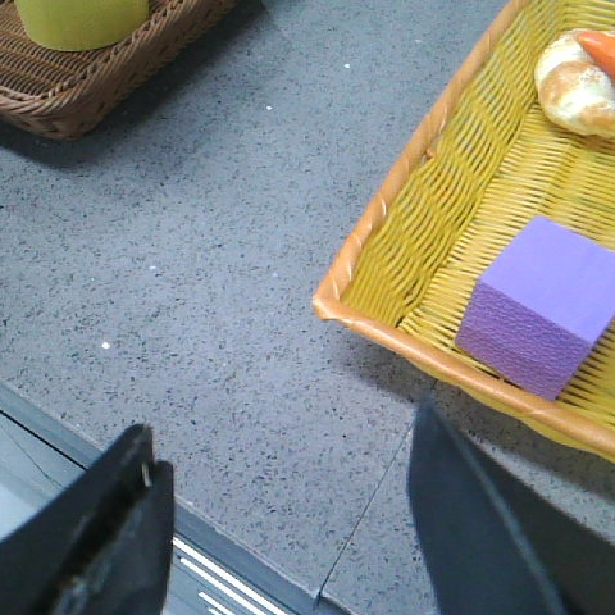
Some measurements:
> Does the yellow basket located at (484, 165) have to be shifted right or left in the frame to come in line with the gripper?
left
> Does the hand show up to the left of the purple block located at (550, 295) in the frame?
yes
> Does a 20 cm forward stroke of the gripper leave the fingertips short of the yellow basket located at (484, 165)?
yes
> Is advancing the gripper 10 cm enough to take its fingertips past the purple block located at (550, 295)?
no
